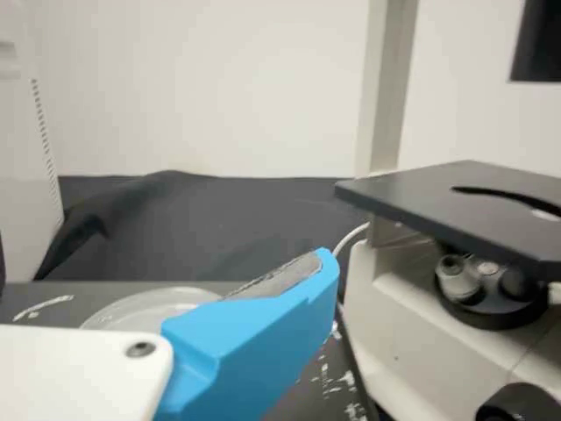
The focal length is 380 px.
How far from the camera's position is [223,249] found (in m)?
0.650

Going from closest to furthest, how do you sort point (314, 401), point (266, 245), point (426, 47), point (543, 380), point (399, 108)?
point (314, 401), point (543, 380), point (399, 108), point (266, 245), point (426, 47)

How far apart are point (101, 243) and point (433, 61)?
92.2 cm

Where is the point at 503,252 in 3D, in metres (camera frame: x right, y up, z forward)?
(0.120, -0.023, 0.209)

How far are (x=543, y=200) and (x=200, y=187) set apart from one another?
32.71 inches

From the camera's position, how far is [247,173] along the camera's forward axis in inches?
46.19

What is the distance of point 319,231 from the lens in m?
0.730

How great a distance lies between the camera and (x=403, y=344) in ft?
1.082

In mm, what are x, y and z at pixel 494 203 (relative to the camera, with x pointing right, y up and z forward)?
(154, 5, 277)

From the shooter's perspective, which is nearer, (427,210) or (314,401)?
(314,401)

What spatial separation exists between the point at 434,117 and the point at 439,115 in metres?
0.014

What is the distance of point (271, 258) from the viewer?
618mm

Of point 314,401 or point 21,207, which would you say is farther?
point 21,207

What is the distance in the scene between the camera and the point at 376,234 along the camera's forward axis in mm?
348

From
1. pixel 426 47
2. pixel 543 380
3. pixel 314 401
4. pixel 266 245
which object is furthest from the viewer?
pixel 426 47

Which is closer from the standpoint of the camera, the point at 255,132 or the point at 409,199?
the point at 409,199

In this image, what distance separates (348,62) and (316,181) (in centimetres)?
34.1

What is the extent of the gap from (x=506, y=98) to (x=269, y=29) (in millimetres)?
668

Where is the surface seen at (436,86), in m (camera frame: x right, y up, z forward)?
(0.423, 0.335, 1.046)

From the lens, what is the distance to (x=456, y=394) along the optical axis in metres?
0.289

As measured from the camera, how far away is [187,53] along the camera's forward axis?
1063 mm

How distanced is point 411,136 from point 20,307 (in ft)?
3.415

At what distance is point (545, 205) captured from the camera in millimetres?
284
